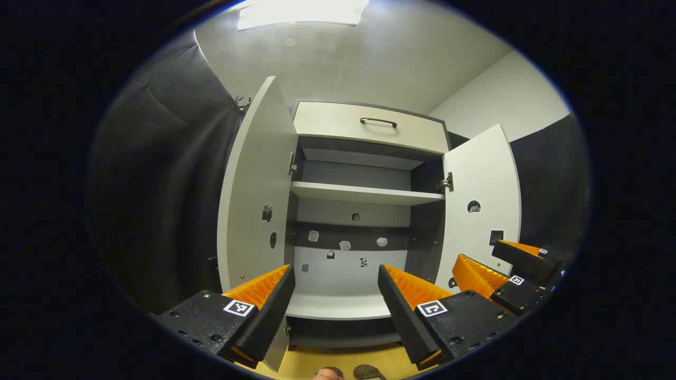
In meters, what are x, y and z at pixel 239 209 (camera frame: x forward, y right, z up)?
(0.190, -0.127, -0.025)

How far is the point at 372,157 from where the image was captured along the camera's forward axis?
1.939 feet

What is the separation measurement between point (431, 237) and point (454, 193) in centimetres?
19.0

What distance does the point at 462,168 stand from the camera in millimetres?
380

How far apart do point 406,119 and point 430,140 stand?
111mm

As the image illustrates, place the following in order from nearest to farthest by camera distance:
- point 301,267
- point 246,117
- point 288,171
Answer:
point 246,117 → point 288,171 → point 301,267

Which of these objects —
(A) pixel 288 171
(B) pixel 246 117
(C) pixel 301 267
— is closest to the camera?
(B) pixel 246 117

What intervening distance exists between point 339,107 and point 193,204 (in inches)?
31.55

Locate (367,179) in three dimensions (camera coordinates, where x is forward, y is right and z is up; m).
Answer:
(0.684, 0.118, 0.059)

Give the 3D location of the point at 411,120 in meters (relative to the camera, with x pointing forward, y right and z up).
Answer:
(0.481, 0.244, 0.274)

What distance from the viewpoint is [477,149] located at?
1.045ft

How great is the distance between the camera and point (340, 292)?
0.610m

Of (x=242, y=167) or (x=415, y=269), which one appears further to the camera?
(x=415, y=269)

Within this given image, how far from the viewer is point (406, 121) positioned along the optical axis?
0.478 metres

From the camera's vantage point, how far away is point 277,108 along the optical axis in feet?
0.855

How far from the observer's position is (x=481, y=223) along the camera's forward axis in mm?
288

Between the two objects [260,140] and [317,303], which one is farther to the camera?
[317,303]

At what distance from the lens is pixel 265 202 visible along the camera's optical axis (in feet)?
0.928

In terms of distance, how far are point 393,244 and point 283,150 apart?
1.912 ft

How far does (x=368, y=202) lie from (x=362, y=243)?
193 mm

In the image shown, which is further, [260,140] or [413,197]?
[413,197]

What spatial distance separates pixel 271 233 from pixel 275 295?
10.13 inches

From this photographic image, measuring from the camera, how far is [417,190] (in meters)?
0.633
